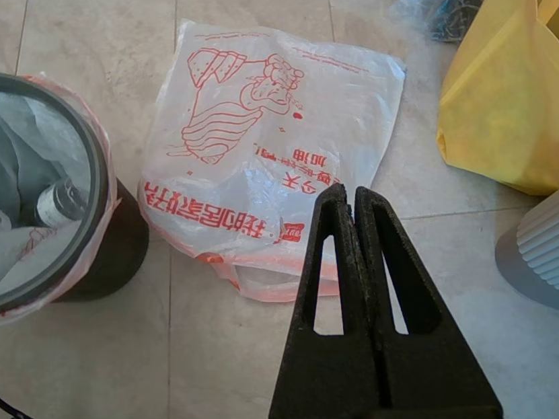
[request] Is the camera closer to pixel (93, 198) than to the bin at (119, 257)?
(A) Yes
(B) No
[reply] A
